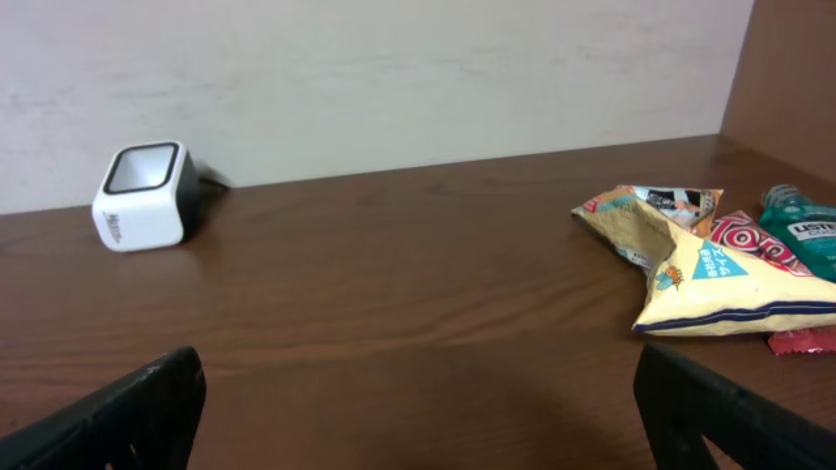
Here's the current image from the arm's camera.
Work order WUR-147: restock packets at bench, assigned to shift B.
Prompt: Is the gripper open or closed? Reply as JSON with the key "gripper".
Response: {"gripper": "open"}

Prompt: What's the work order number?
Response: WUR-147

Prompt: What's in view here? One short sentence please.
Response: A white boxy device, some snack-style packets, a green bottle and two dark gripper fingers, on a brown wood-look surface against a white wall.

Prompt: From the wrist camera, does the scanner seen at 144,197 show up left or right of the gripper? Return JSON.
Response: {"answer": "left"}

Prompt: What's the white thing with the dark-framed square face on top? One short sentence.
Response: It's a small boxy electronic device with a cable behind it, and it looks like a desktop barcode scanner.

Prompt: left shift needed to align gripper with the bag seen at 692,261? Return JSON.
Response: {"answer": false}

